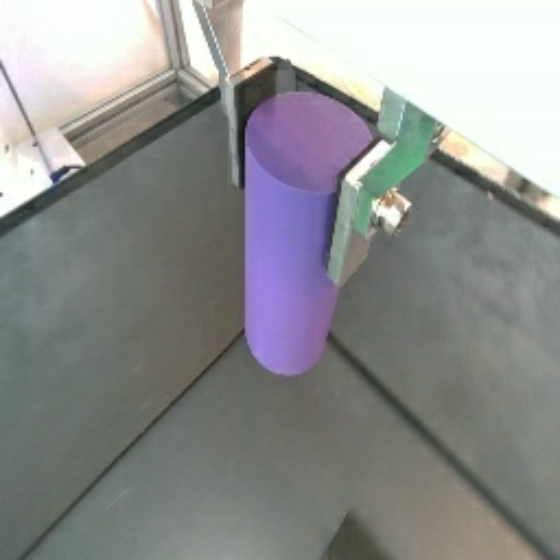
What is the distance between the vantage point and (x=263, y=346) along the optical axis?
0.189m

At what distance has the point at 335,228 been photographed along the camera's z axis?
12.9cm

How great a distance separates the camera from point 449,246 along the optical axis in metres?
0.382

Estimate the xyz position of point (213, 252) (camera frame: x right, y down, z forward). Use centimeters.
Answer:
(-7.6, -2.8, 43.4)

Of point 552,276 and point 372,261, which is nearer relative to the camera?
point 552,276

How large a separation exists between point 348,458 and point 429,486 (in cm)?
8.7

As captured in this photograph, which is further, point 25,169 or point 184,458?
point 25,169

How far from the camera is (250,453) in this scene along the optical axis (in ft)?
1.266

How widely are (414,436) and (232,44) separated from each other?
37.6cm

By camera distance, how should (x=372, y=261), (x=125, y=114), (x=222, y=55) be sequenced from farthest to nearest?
(x=125, y=114), (x=372, y=261), (x=222, y=55)

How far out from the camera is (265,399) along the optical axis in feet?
1.372

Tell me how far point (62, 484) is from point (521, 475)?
0.467 metres

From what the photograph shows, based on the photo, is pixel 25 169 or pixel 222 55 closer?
pixel 222 55

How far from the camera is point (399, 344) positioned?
15.90 inches

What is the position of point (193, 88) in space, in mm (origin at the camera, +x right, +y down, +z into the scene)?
(-194, -353, 828)

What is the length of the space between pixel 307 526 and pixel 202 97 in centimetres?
40.0

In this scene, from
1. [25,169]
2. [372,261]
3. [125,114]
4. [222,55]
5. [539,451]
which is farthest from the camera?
[125,114]

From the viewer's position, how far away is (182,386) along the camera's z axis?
41.6 centimetres

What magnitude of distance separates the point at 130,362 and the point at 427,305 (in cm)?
34.1

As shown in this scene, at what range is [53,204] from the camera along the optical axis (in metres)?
0.348

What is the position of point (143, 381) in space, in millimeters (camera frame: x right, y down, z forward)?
(-149, 86, 392)

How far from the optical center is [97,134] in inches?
31.59

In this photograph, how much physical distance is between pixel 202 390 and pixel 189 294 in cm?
9.1
